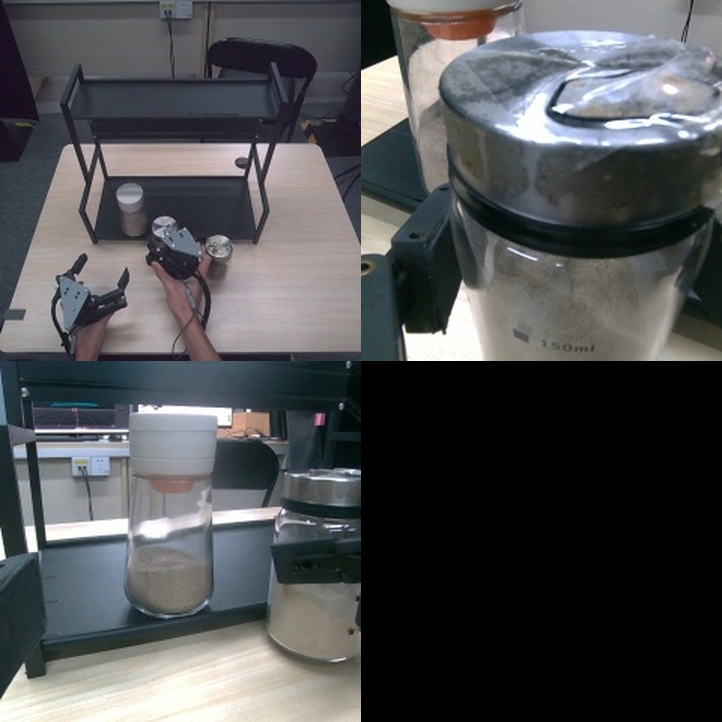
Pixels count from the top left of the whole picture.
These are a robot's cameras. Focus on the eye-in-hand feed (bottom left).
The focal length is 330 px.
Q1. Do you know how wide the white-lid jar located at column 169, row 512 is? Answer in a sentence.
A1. Side to side, the width of the white-lid jar located at column 169, row 512 is about 63 mm.

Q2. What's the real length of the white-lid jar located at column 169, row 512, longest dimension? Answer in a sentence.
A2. Taking its longest dimension, the white-lid jar located at column 169, row 512 measures about 148 mm.

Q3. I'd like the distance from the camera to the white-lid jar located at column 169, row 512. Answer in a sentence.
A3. Relative to the camera, the white-lid jar located at column 169, row 512 sits at a depth of 236 mm.

